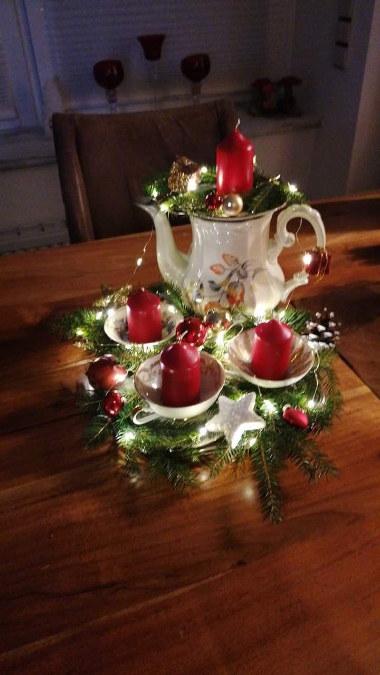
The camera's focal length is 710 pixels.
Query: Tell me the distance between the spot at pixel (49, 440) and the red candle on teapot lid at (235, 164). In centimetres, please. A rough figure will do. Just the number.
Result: 39
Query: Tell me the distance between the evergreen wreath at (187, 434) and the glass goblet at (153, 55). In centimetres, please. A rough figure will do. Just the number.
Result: 153
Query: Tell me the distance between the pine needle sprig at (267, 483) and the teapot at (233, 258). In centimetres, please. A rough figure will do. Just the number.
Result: 29
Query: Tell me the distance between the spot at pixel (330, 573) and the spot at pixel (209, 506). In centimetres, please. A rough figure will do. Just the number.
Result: 14
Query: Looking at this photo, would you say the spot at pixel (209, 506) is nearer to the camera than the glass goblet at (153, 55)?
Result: Yep
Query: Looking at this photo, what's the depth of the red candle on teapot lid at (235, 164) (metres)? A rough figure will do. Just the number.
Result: 0.84
